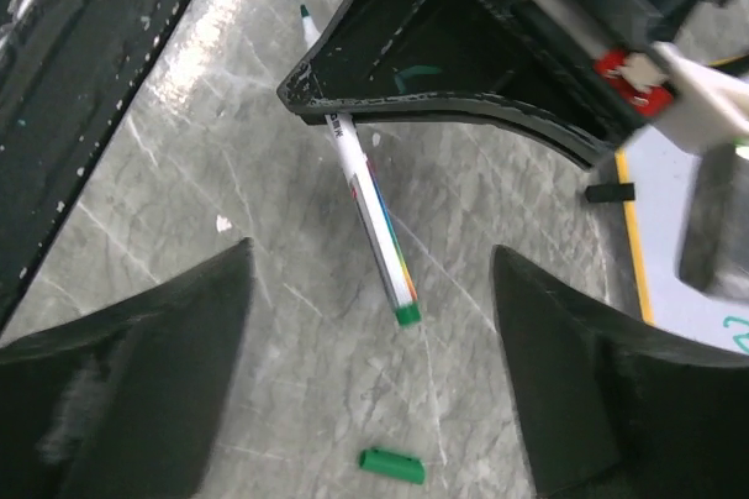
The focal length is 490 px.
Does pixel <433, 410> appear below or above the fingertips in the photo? below
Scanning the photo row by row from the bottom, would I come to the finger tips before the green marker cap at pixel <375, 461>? no
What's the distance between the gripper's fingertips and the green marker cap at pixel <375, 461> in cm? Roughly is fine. 20
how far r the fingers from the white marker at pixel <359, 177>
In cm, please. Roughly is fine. 4
